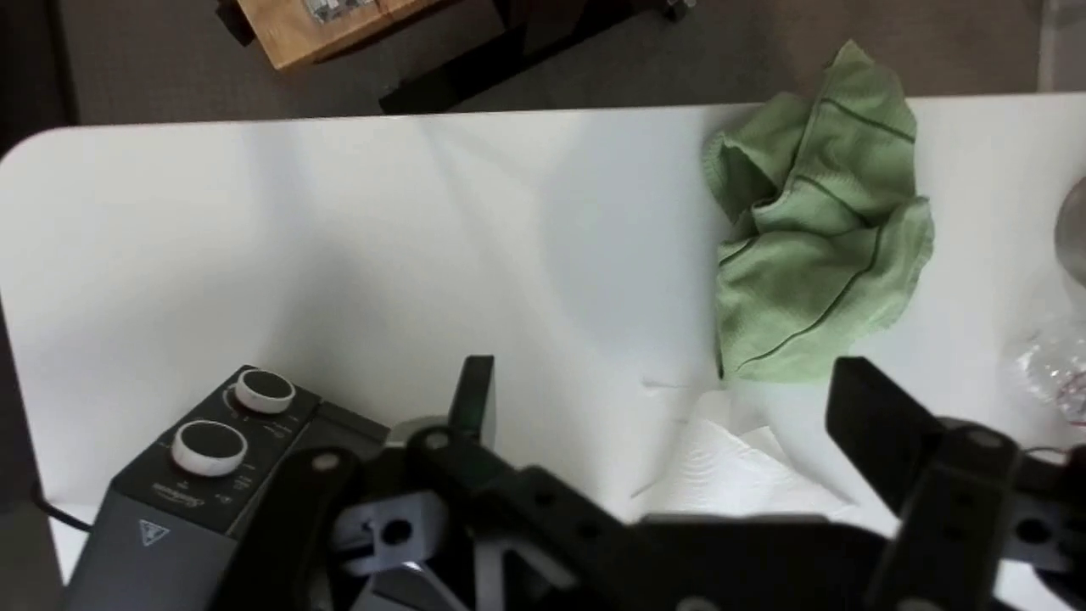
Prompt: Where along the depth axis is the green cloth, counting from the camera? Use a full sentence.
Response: Along the camera's viewing axis, the green cloth is 51.6 centimetres out.

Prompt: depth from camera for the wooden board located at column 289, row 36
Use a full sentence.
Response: The wooden board located at column 289, row 36 has a depth from the camera of 52.2 centimetres.

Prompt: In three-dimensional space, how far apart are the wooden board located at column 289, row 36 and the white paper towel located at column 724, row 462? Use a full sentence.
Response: The wooden board located at column 289, row 36 and the white paper towel located at column 724, row 462 are 52.7 centimetres apart.

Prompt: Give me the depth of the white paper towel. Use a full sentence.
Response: The depth of the white paper towel is 56.0 centimetres.

